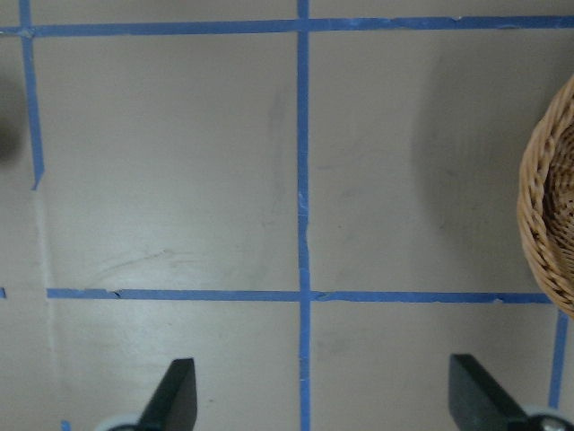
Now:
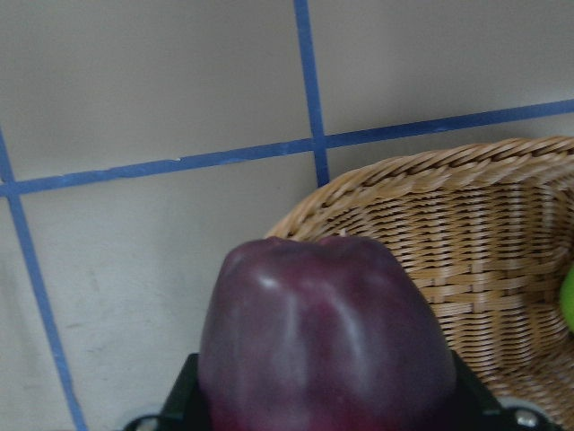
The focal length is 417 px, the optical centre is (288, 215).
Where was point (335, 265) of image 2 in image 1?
out of view
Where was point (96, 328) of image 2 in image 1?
[343, 172]
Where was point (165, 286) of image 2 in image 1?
[417, 139]
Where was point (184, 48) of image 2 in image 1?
out of view
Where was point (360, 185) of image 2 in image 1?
out of view
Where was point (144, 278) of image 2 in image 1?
[400, 129]
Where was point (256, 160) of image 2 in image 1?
[527, 27]
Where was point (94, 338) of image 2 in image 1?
[339, 181]
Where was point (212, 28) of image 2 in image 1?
out of view
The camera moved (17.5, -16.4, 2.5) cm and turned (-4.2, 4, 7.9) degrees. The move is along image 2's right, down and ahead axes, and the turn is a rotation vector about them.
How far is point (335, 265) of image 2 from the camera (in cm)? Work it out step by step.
In image 1: out of view, so can't triangulate
Depth ≈ 13.2 cm
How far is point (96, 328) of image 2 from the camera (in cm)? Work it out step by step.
In image 1: (343, 172)
Lens distortion: small
With the camera's turn undone = (343, 172) rotated by (4.2, -4, -7.9) degrees = (306, 136)
Parallax in x = 306 − 96 = 210 px
Pixels from centre = 306 − 288 = 18 px
Depth = (focal length × move right − pixels from centre × move ahead) ÷ parallax = (417 × 17.5 − 18 × 2.5) ÷ 210 = (7297.5 − 45) ÷ 210 = 7252.5 ÷ 210 = 34.5 cm
